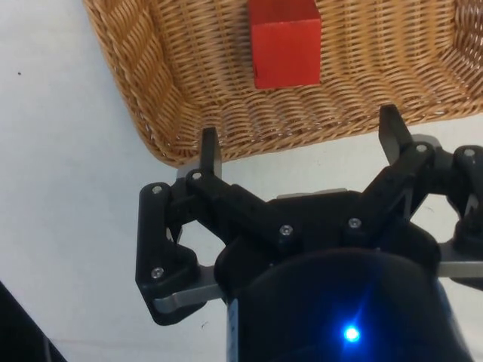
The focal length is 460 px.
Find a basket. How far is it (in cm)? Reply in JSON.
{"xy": [178, 56], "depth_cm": 38.7}
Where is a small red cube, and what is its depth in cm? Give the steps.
Location: (285, 26)
Edge pixels: (252, 44), (320, 39)
Size in pixels = √((320 − 252)² + (44 − 39)²) = 68 px
Actual size ≈ 4.9 cm
Depth = focal length × actual size / size in pixels = 460 × 4.9 / 68 = 33.1 cm
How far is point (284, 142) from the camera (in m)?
0.380
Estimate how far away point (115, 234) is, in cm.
53.3
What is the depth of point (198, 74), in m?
0.398
